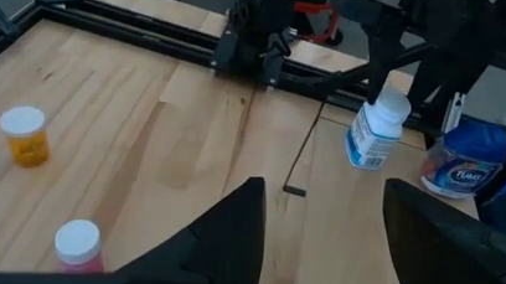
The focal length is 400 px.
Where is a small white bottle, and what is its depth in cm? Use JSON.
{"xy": [373, 133], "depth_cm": 41.1}
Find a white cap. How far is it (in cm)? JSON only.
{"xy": [76, 239], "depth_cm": 38.0}
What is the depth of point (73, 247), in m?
0.375
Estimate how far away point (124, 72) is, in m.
0.671
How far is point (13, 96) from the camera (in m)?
0.571
